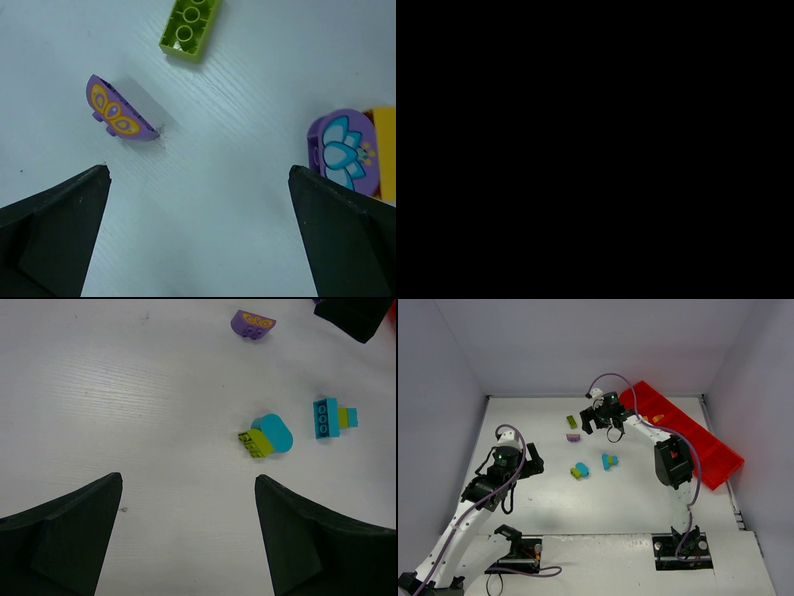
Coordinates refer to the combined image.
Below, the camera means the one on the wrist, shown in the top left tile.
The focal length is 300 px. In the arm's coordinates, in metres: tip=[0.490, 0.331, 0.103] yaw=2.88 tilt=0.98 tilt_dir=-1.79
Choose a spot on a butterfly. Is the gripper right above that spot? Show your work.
Butterfly: at (117, 111)
Spot straight below the gripper: (208, 170)
Offset right in the image: about -0.064 m
Offset up in the image: about 0.044 m
Image right, in the arm's axes = (cos(yaw), sin(yaw)) = (cos(2.88), sin(2.88)) = (-0.966, 0.259)
Image up, in the arm's axes = (-sin(yaw), cos(yaw)) = (-0.259, -0.966)
Move = offset right * image right + offset up * image up = -0.064 * (-0.966, 0.259) + 0.044 * (-0.259, -0.966) = (0.050, -0.059) m
Target = tip + move = (0.490, 0.331) + (0.050, -0.059) = (0.540, 0.272) m
Distance to move = sqrt(0.050^2 + (-0.059)^2) = 0.077 m
Lined up (within 0.02 m)? 0.077 >= 0.02, so no
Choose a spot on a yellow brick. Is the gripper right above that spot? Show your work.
Yellow brick: at (393, 153)
Spot straight below the gripper: (208, 170)
Offset right in the image: about 0.126 m
Offset up in the image: about 0.010 m
Image right, in the arm's axes = (cos(yaw), sin(yaw)) = (cos(2.88), sin(2.88)) = (-0.966, 0.259)
Image up, in the arm's axes = (-sin(yaw), cos(yaw)) = (-0.259, -0.966)
Move = offset right * image right + offset up * image up = 0.126 * (-0.966, 0.259) + 0.010 * (-0.259, -0.966) = (-0.124, 0.023) m
Target = tip + move = (0.490, 0.331) + (-0.124, 0.023) = (0.366, 0.354) m
Distance to move = sqrt((-0.124)^2 + 0.023^2) = 0.126 m
Lined up (within 0.02 m)? 0.126 >= 0.02, so no
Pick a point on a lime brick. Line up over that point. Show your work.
Lime brick: at (193, 15)
Spot straight below the gripper: (208, 170)
Offset right in the image: about -0.009 m
Offset up in the image: about 0.123 m
Image right, in the arm's axes = (cos(yaw), sin(yaw)) = (cos(2.88), sin(2.88)) = (-0.966, 0.259)
Image up, in the arm's axes = (-sin(yaw), cos(yaw)) = (-0.259, -0.966)
Move = offset right * image right + offset up * image up = -0.009 * (-0.966, 0.259) + 0.123 * (-0.259, -0.966) = (-0.023, -0.121) m
Target = tip + move = (0.490, 0.331) + (-0.023, -0.121) = (0.467, 0.210) m
Distance to move = sqrt((-0.023)^2 + (-0.121)^2) = 0.123 m
Lined up to begin with (within 0.02 m)? 0.123 >= 0.02, so no
